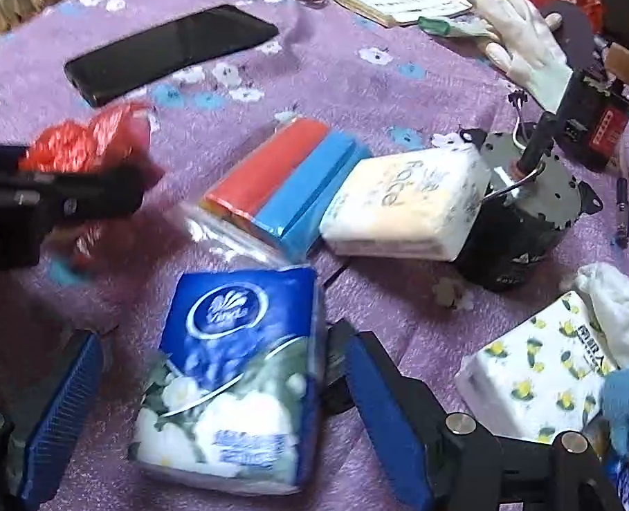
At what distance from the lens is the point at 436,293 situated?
191mm

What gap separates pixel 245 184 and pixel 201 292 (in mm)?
67

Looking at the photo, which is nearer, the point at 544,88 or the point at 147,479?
the point at 147,479

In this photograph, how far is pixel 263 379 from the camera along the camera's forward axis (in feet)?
0.40

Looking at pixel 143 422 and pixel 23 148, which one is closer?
pixel 143 422

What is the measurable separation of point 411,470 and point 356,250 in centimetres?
11.4

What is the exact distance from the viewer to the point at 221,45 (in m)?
0.29

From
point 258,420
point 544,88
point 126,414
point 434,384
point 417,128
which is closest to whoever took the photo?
point 258,420

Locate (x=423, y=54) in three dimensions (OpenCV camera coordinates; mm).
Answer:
(103, -169, 334)

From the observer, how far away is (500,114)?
0.909 ft

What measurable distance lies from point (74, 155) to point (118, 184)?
0.02 metres

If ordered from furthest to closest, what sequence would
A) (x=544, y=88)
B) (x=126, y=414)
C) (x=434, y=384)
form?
(x=544, y=88), (x=434, y=384), (x=126, y=414)

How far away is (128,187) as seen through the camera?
14.9 centimetres

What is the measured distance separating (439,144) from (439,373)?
15.0 cm

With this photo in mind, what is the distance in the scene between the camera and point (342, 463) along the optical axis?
0.461ft

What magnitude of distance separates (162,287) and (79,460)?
0.264 ft

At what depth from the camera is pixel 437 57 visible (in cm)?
33.3

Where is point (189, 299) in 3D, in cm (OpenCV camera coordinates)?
(-4.2, 1.5, 13.9)

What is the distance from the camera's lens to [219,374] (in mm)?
123

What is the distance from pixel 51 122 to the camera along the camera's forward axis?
22.6 cm

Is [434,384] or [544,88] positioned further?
[544,88]

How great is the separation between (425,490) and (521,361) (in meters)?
0.10

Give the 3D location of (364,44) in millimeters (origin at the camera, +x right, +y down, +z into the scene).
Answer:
(49, -176, 329)
